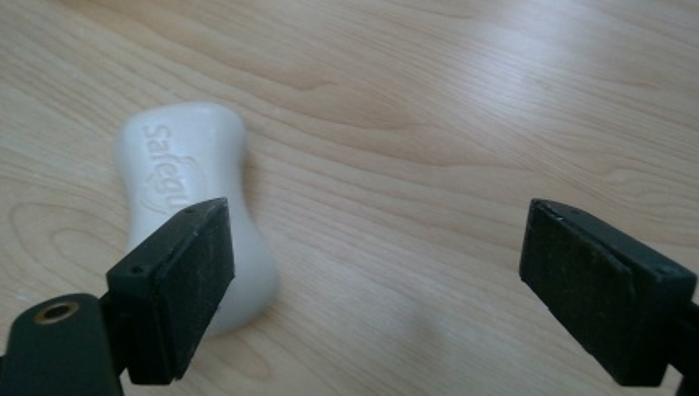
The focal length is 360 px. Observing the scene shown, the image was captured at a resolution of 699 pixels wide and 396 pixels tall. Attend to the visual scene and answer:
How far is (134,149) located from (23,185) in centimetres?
6.7

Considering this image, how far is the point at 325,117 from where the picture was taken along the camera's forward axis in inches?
7.03

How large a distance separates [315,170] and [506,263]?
92 millimetres

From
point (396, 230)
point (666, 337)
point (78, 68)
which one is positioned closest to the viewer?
point (666, 337)

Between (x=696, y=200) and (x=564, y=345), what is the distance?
0.350ft

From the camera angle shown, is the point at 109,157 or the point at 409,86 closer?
the point at 109,157

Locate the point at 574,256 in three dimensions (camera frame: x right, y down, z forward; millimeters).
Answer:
(48, 13, 76)

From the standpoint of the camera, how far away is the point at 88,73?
18.1 centimetres

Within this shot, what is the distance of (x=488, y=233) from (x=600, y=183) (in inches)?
2.63

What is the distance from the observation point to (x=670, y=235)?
0.530 feet

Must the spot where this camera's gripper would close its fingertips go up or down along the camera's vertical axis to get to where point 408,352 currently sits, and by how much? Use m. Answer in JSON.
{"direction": "down", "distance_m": 0.050}

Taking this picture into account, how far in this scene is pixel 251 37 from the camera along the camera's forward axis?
0.661ft

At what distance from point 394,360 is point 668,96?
0.22 m

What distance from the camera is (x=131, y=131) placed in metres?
0.13

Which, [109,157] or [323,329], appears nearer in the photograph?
[323,329]

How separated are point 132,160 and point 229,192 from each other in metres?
0.04

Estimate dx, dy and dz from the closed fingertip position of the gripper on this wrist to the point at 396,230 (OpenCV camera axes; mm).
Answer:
(12, 7, 41)

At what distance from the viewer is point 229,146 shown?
140mm

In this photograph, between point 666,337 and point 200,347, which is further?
point 200,347

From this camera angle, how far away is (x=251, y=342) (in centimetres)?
13.0

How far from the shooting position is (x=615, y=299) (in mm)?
66

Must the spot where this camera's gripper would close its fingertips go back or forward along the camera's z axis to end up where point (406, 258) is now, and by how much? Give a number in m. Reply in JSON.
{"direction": "forward", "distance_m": 0.036}

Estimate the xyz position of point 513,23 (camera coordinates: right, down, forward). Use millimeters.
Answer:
(103, -109, 224)

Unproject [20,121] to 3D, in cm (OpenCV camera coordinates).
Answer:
(-15.2, -3.5, 16.5)

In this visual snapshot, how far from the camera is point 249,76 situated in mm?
188

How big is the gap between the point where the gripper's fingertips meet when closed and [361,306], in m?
0.04

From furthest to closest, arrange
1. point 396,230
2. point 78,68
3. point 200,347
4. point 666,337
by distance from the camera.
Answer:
point 78,68 → point 396,230 → point 200,347 → point 666,337
